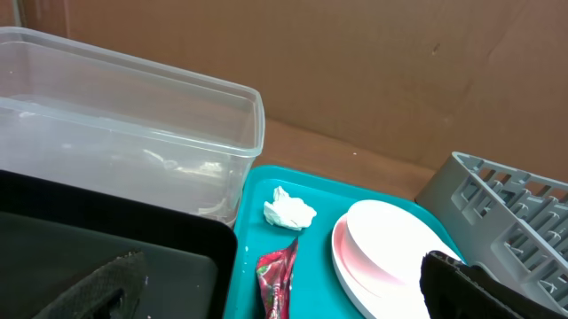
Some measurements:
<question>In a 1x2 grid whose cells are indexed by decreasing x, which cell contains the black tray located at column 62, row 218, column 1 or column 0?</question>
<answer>column 1</answer>
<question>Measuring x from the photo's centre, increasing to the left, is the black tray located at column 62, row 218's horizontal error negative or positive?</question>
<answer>positive</answer>
